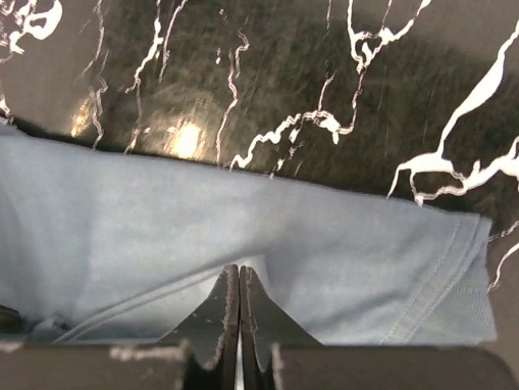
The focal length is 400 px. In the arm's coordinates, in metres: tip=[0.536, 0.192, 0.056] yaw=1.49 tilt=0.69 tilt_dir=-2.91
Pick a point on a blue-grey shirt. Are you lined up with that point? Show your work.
Blue-grey shirt: at (117, 238)
Spot straight below the gripper: (258, 249)
Offset right in the picture: about -0.071 m
Offset up in the picture: about 0.001 m
Picture right, in the arm's axes = (cos(yaw), sin(yaw)) = (cos(1.49), sin(1.49)) = (0.081, 0.997)
Picture up, in the arm's axes = (-sin(yaw), cos(yaw)) = (-0.997, 0.081)
Move = offset right * picture right + offset up * picture up = -0.071 * (0.081, 0.997) + 0.001 * (-0.997, 0.081) = (-0.007, -0.071) m
Target = tip + move = (0.536, 0.192) + (-0.007, -0.071) = (0.529, 0.121) m
Length of the move = sqrt((-0.007)^2 + (-0.071)^2) = 0.071 m
Lined up (within 0.02 m)? 0.071 >= 0.02, so no
